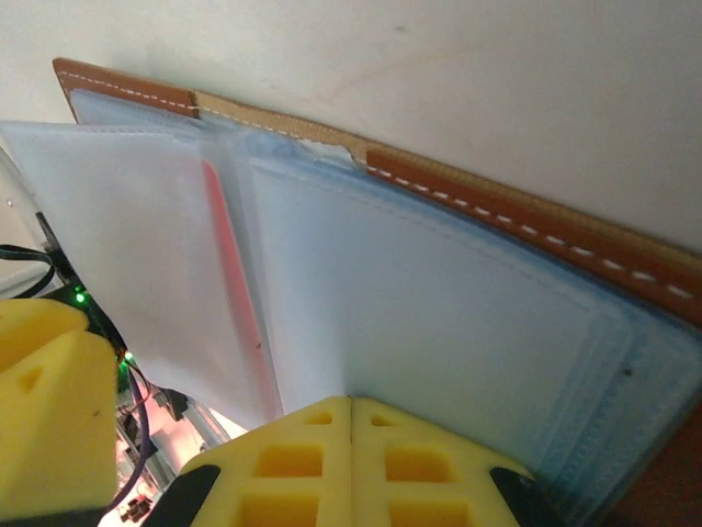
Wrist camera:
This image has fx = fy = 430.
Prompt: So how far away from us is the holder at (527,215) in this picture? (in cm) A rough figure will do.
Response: 5

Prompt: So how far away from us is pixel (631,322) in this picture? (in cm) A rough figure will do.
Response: 5

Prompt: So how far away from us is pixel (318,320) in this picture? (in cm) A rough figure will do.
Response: 9

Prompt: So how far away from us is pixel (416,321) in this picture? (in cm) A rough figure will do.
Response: 7

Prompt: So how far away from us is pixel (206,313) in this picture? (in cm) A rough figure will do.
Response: 12

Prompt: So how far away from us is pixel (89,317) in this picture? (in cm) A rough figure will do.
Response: 30

